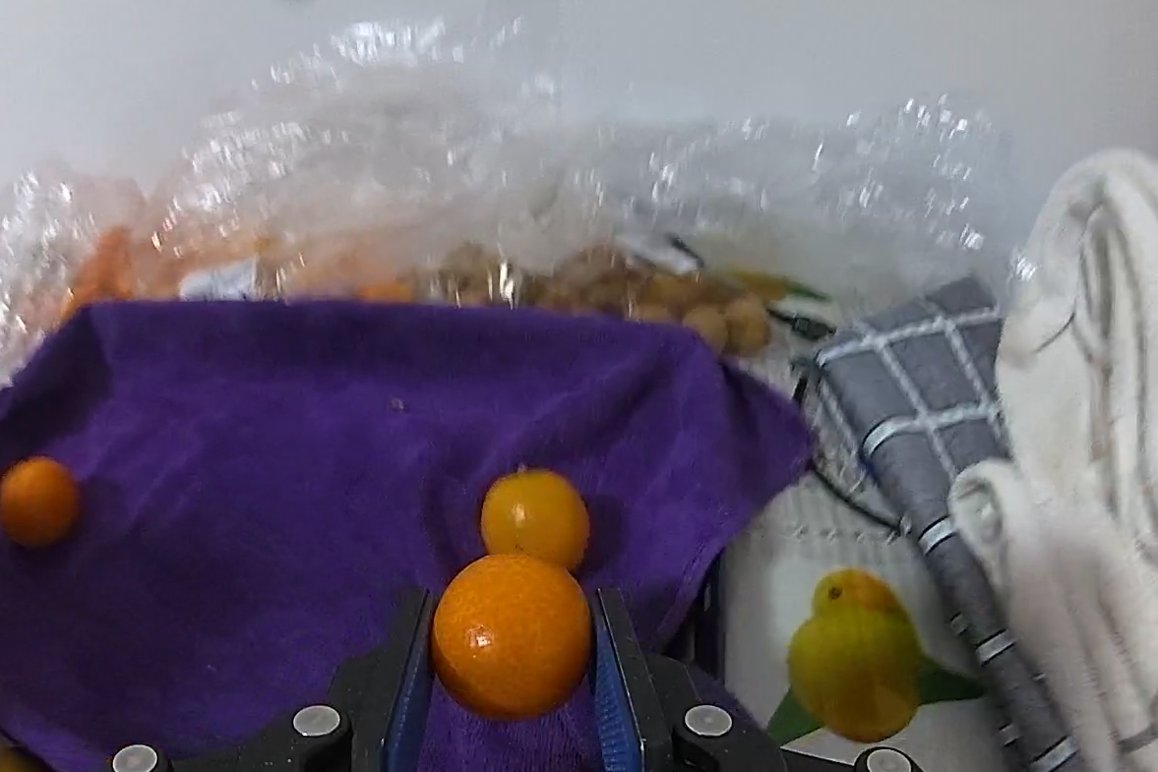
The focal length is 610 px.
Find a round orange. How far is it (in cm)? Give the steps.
Pixel: (513, 627)
Endpoints: (432, 637), (590, 637)
Size in pixels = 590 - 432 = 158 px
Actual size ≈ 2.8 cm
Distance = focal length × actual size / size in pixels = 610 × 2.8 / 158 = 10.8 cm
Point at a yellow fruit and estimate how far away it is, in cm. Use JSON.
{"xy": [857, 650], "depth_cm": 16.6}
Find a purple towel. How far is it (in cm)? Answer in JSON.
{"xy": [273, 463], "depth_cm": 22.9}
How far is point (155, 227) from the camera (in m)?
0.28
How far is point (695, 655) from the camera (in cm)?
14.8
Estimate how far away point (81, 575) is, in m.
0.19
